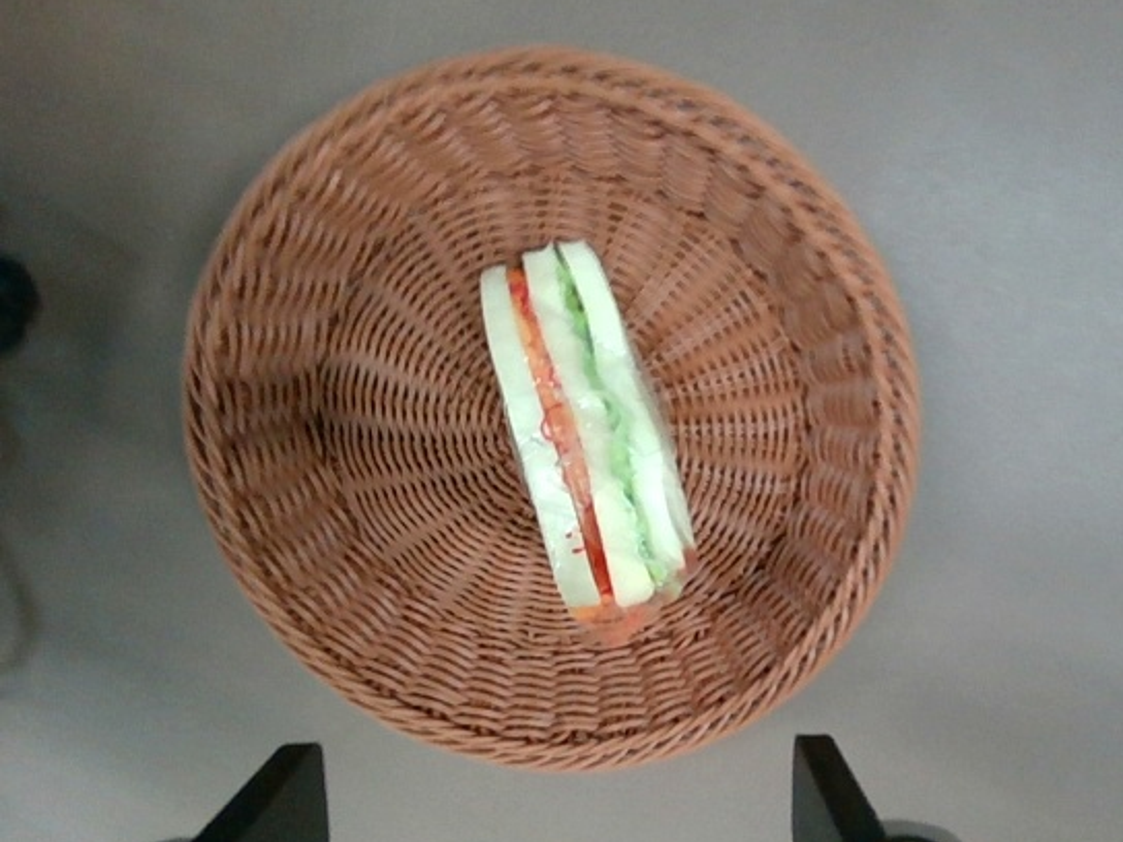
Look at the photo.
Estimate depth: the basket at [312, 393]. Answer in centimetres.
35.4
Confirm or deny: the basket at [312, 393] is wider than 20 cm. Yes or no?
Yes.
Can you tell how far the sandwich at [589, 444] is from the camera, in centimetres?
27.1
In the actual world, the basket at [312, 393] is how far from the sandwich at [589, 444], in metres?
0.158
